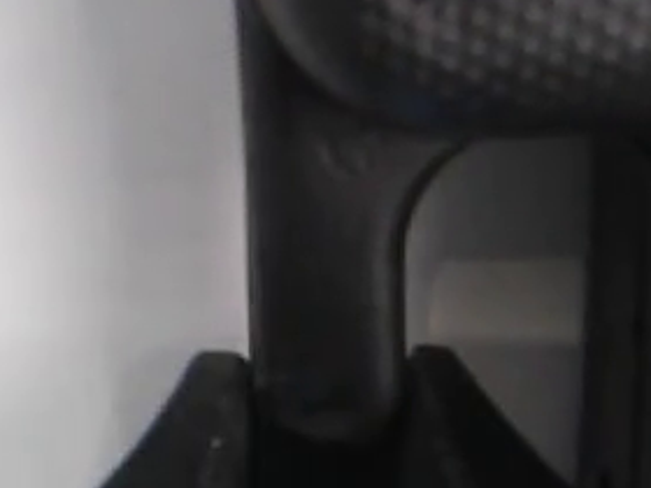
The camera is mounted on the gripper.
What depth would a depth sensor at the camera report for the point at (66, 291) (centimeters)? Approximately 14.5 centimetres.
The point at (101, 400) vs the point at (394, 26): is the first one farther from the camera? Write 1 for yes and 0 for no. 1
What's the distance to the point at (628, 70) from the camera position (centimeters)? Approximately 8.3 centimetres.
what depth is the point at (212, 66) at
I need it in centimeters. Approximately 13.7 centimetres.
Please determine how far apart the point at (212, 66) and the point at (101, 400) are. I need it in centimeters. Approximately 4.7 centimetres.
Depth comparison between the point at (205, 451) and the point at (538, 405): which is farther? The point at (538, 405).
